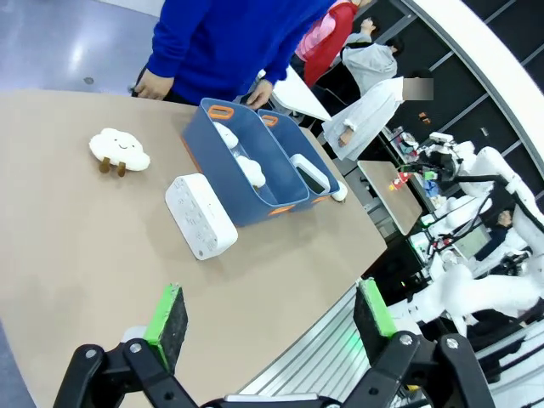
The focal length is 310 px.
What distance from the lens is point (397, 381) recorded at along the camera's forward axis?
0.077 metres

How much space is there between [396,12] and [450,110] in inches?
63.95

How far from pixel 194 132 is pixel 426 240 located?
6.152 feet

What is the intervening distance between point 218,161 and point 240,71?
358 mm

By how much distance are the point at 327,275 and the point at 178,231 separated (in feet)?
1.319

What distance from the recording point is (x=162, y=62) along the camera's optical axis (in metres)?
0.618

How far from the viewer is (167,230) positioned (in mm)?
482

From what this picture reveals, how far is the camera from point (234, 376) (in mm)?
410

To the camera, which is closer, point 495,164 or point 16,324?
point 16,324

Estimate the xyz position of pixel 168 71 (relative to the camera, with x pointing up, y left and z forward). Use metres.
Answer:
(0.318, 0.239, 0.641)

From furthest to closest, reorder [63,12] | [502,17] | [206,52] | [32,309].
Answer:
[502,17]
[63,12]
[206,52]
[32,309]

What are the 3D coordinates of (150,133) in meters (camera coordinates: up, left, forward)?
(0.150, 0.244, 0.575)

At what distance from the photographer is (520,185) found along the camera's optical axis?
0.710m

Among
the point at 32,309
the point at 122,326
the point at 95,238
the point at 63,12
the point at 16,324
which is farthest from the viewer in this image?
the point at 63,12

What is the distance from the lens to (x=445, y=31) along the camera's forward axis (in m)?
3.211

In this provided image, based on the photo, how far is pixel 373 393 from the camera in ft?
0.246

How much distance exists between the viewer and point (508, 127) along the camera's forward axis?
125.36 inches

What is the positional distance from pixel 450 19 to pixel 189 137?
170.14 inches

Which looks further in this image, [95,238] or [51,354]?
[95,238]

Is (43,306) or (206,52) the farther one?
(206,52)

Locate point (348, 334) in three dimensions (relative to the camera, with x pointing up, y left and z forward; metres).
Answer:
(-0.406, -0.246, 0.920)

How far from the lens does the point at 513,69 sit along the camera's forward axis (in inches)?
110.41

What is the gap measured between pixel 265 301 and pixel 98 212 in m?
0.328
